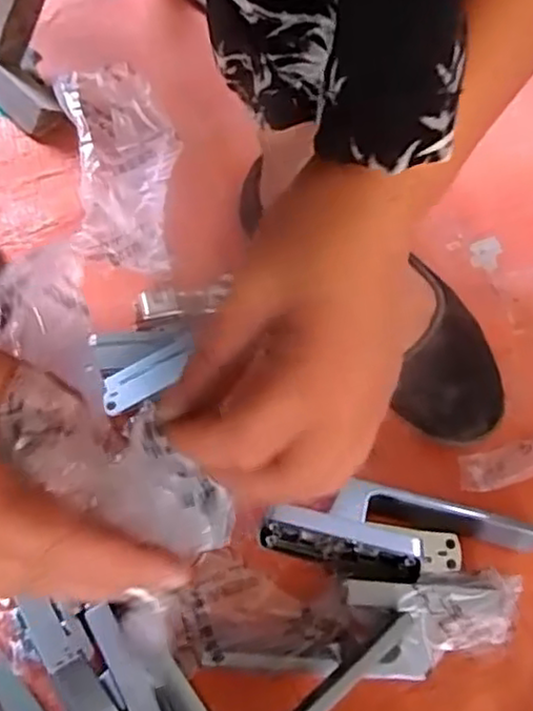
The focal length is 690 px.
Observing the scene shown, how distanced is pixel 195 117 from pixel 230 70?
29.6 cm

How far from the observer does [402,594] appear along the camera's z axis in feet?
1.346

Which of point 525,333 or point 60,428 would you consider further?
point 525,333

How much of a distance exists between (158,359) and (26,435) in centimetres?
25.0

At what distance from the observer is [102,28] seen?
0.655 meters

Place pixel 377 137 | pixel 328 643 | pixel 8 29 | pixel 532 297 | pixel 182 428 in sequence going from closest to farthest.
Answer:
1. pixel 377 137
2. pixel 182 428
3. pixel 328 643
4. pixel 532 297
5. pixel 8 29

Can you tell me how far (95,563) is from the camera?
245mm

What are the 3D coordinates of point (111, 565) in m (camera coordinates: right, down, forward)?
(-0.054, 0.074, 0.246)

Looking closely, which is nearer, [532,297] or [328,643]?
[328,643]

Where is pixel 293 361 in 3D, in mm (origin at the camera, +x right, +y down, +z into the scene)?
(9, 2, 225)

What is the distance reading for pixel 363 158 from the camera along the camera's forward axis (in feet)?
0.709

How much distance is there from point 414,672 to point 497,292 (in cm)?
27.5

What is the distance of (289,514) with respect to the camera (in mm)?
420

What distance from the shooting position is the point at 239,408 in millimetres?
228

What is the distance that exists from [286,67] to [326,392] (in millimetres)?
159

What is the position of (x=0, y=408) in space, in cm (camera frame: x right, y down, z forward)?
(-9.4, 1.9, 24.9)

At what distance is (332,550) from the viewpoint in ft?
1.382

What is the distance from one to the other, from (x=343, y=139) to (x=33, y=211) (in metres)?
0.405

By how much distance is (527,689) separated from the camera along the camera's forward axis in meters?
0.426

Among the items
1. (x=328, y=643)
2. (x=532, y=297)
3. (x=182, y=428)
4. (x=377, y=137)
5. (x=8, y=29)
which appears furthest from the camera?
(x=8, y=29)

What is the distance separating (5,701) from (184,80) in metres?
0.509

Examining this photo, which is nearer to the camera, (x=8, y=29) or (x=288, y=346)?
(x=288, y=346)

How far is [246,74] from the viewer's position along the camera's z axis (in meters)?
0.329
